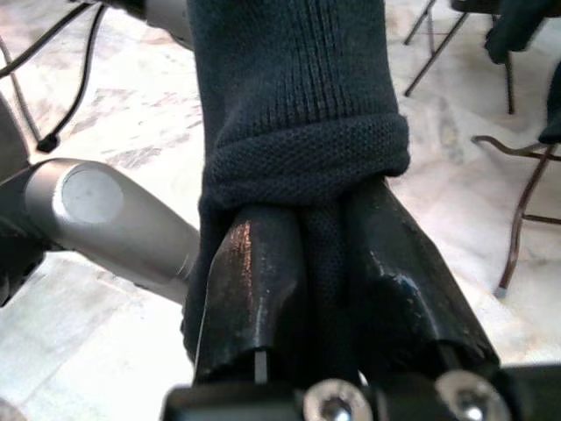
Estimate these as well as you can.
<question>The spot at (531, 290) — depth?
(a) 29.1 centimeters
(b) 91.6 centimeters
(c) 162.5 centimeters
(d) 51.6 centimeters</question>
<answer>b</answer>
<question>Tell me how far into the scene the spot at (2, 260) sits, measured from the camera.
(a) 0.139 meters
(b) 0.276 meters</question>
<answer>b</answer>
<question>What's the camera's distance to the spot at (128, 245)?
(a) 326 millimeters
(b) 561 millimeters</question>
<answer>a</answer>
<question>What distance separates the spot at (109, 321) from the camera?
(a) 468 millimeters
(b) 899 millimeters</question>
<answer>b</answer>
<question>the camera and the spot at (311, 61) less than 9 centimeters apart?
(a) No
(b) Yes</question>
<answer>b</answer>
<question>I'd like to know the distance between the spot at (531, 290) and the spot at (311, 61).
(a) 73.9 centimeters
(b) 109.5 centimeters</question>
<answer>b</answer>
